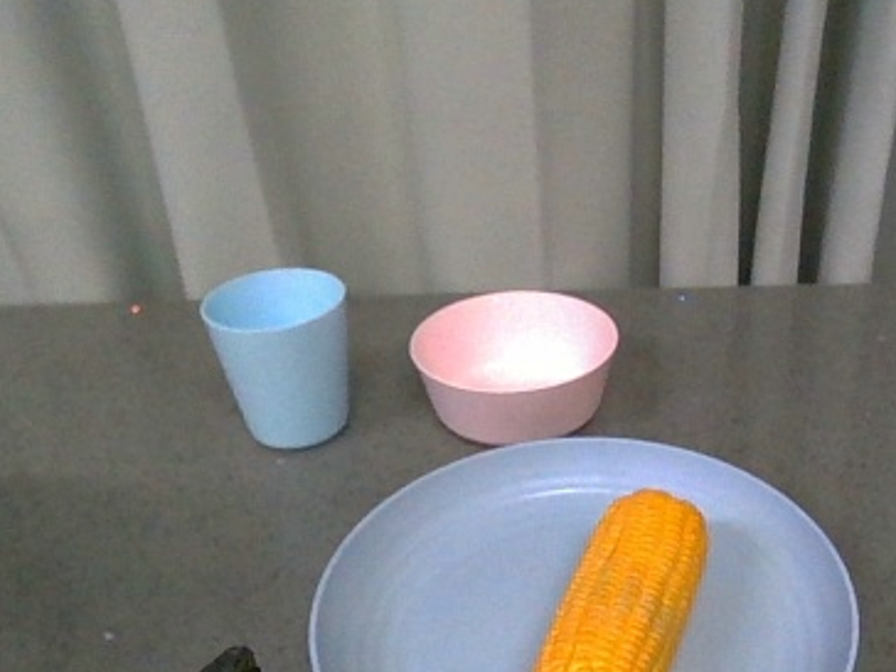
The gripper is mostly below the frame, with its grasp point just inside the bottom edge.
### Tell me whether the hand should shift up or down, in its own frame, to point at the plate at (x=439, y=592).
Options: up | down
down

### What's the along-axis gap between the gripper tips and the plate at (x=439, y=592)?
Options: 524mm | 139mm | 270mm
270mm

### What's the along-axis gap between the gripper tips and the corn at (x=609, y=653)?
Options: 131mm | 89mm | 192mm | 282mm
192mm

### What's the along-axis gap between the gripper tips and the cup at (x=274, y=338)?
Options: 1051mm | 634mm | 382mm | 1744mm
382mm

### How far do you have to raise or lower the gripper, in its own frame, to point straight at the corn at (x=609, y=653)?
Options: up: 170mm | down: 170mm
down: 170mm

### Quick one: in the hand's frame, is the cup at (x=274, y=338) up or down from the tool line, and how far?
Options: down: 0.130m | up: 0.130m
down: 0.130m

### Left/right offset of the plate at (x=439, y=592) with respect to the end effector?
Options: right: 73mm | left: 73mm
left: 73mm

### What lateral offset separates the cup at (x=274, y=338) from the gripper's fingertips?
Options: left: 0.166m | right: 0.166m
left: 0.166m

